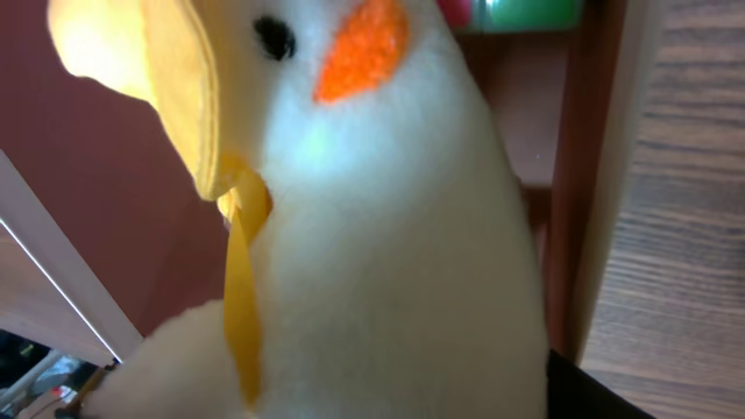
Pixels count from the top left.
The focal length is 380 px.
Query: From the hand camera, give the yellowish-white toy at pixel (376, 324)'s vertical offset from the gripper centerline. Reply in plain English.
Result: 2.8 cm up relative to the gripper axis.
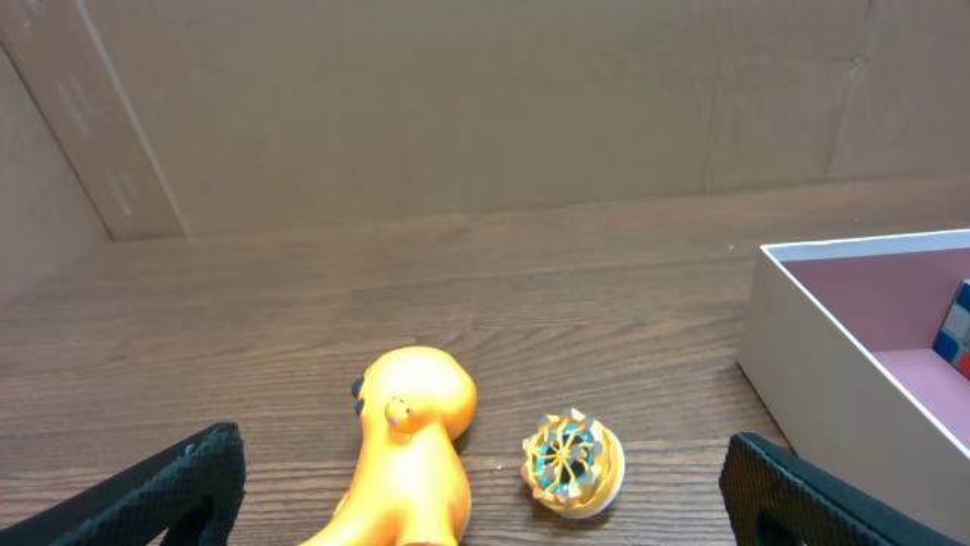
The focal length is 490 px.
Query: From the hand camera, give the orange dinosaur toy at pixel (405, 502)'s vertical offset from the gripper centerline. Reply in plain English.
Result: 10.2 cm down relative to the gripper axis.
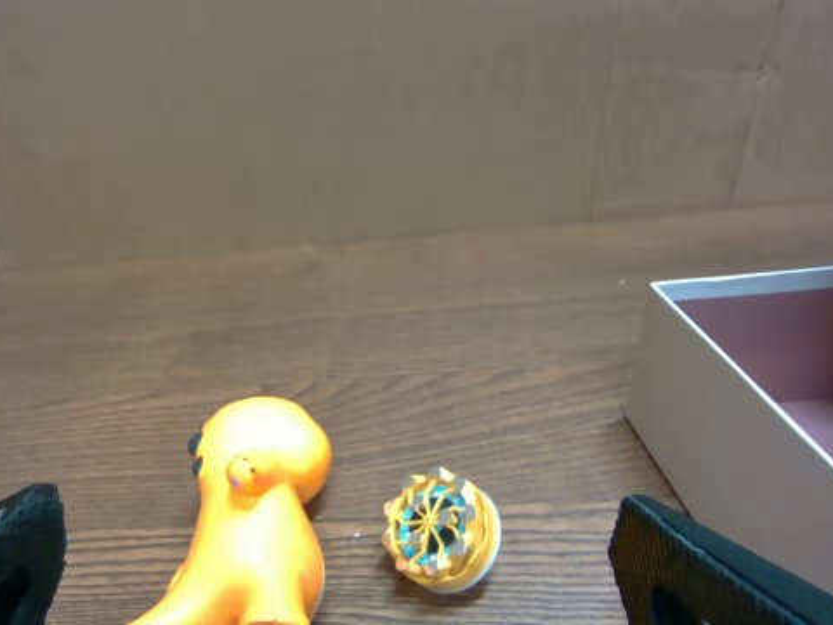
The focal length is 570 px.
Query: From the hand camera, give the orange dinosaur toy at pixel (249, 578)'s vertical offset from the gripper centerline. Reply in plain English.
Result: 10.3 cm down relative to the gripper axis.
